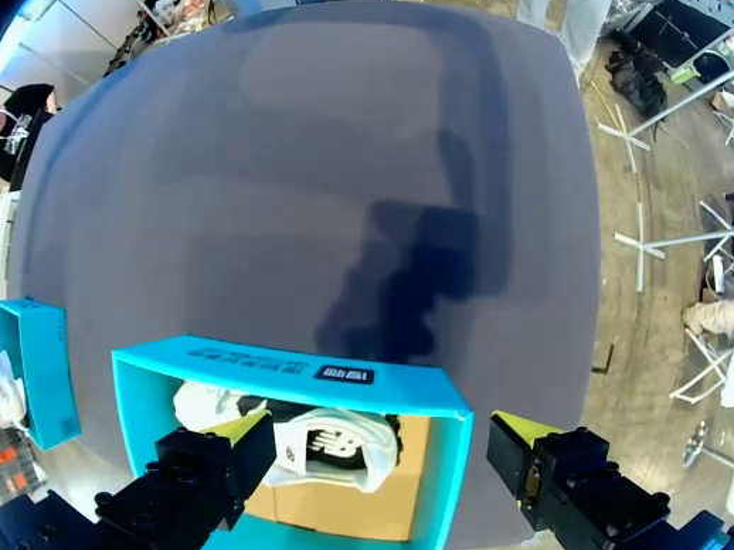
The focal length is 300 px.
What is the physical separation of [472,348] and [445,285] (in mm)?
85

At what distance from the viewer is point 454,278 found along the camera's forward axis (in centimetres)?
35.3

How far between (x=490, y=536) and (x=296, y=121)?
0.712 meters

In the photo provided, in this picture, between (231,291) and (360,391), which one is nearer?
(360,391)

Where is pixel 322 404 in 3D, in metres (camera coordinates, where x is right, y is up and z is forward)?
(-0.035, -0.099, 0.214)

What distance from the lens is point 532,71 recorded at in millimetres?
366

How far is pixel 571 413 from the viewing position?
32.7cm

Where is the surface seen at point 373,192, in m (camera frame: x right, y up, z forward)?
(0.007, 0.104, 0.368)

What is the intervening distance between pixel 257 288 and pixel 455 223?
10.39 inches

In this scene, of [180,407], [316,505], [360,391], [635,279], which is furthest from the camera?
[635,279]

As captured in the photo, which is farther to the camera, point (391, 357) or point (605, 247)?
point (605, 247)

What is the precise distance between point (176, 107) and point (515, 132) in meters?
0.574

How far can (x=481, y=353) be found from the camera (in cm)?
34.4

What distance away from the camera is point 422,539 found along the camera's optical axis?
24.7 centimetres

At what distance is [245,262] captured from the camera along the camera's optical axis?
37.3cm

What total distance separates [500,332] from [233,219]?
38.3cm

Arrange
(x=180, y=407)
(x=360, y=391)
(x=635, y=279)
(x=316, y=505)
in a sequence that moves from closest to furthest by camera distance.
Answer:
(x=360, y=391) < (x=180, y=407) < (x=316, y=505) < (x=635, y=279)

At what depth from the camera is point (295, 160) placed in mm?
379

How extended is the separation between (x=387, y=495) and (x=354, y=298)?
0.917 feet

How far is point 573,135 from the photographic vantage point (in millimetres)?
355

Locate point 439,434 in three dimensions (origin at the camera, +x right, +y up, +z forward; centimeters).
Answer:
(7.8, -17.1, 28.3)

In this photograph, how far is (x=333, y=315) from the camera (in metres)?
0.360
